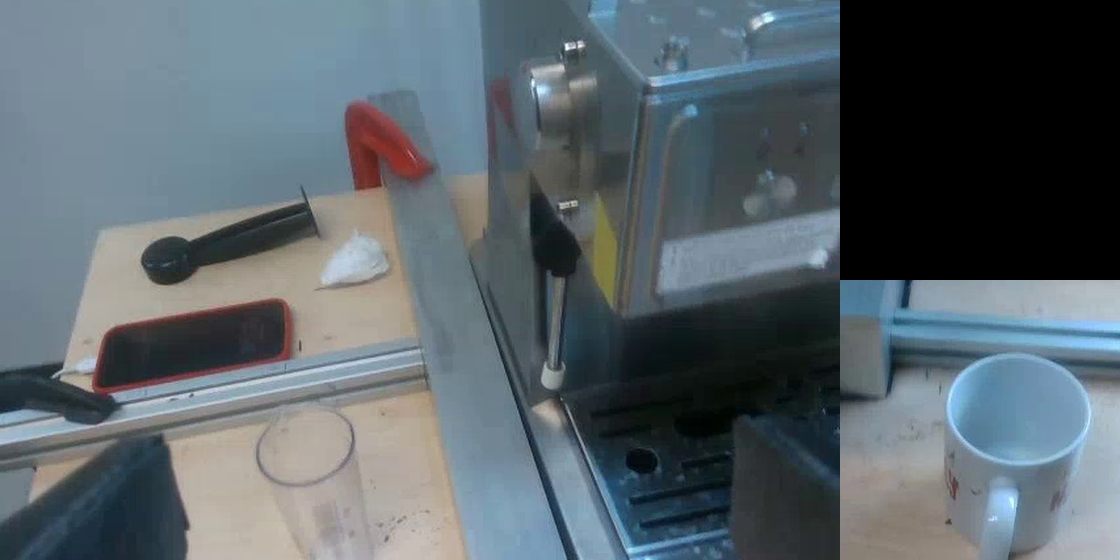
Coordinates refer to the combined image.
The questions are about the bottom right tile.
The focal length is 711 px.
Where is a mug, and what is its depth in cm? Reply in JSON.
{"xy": [1015, 444], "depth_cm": 47.4}
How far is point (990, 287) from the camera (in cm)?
61.5
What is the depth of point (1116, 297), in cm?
60.1
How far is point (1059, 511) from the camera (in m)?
0.43
